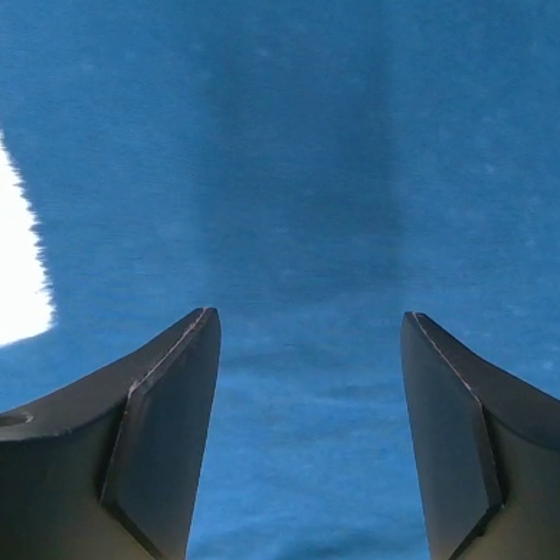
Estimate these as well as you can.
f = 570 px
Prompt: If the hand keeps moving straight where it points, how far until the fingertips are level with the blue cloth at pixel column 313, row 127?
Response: about 5.8 centimetres

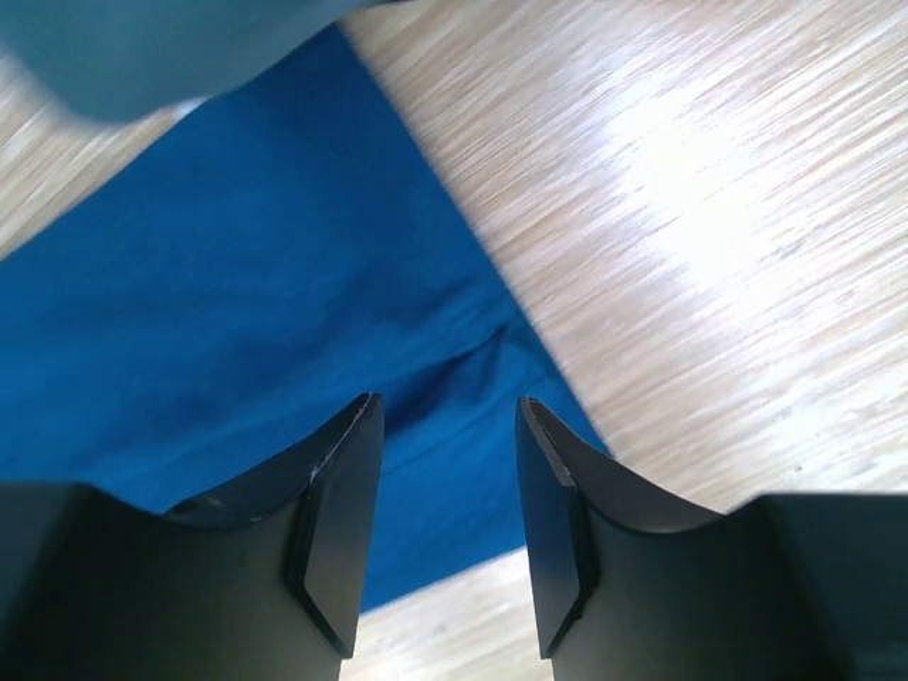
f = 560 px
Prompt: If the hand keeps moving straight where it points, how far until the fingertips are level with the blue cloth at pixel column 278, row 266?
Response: about 7.6 centimetres

